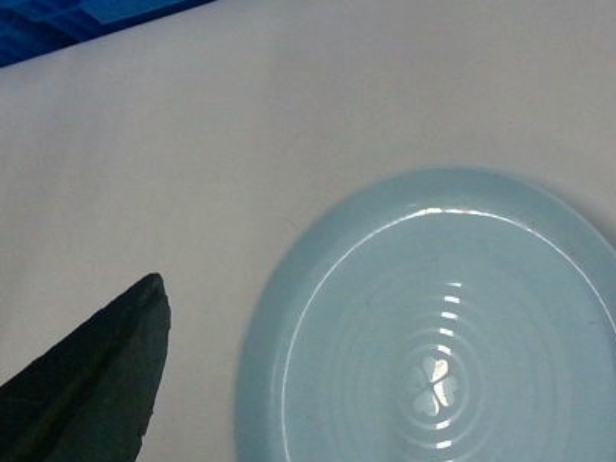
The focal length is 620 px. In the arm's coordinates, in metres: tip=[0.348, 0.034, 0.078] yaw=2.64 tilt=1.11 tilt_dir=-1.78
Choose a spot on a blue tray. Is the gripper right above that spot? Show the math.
Blue tray: at (454, 354)
Where the gripper would land: (606, 408)
Offset right in the image ≈ -0.057 m
Offset up in the image ≈ 0.023 m
Image right, in the arm's axes = (cos(yaw), sin(yaw)) = (cos(2.64), sin(2.64)) = (-0.877, 0.481)
Image up, in the arm's axes = (-sin(yaw), cos(yaw)) = (-0.481, -0.877)
Move = offset right · image right + offset up · image up = -0.057 · (-0.877, 0.481) + 0.023 · (-0.481, -0.877) = (0.039, -0.048) m
New position = tip + move = (0.348, 0.034) + (0.039, -0.048) = (0.387, -0.014) m
Distance to move = √(0.039² + (-0.048)²) = 0.062 m
Lined up (within 0.02 m)? 0.062 ≥ 0.02, so no
